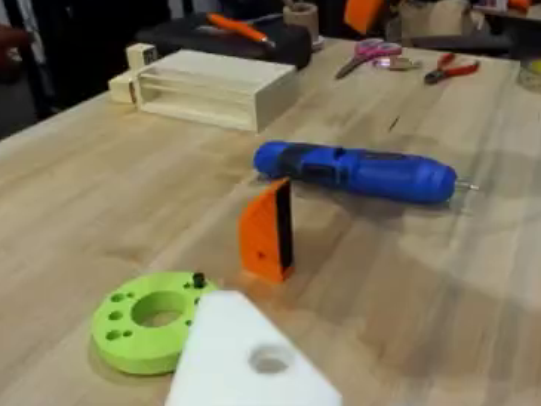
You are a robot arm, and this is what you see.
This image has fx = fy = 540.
Operator: For the blue screwdriver, is its width over 10 cm?
A: Yes
B: No
Robot: B
Operator: How far is the pale wooden box at pixel [228, 92] away from the blue screwdriver at pixel [399, 177]?
A: 56.9 cm
B: 13.5 cm
C: 27.7 cm
Robot: C
Operator: Check the length of the pale wooden box.
A: 10.2 cm
B: 21.2 cm
C: 2.3 cm
D: 4.9 cm
Robot: B
Operator: Please tell me the depth of the blue screwdriver as seen from the camera.
A: 51.0 cm
B: 25.9 cm
Robot: A
Operator: Please tell me the depth of the pale wooden box as seen from the camera.
A: 243.0 cm
B: 67.0 cm
C: 35.2 cm
D: 127.6 cm
Robot: B
Operator: Tell me the actual length of the blue screwdriver.
A: 8.6 cm
B: 14.1 cm
C: 37.9 cm
D: 23.1 cm
Robot: D
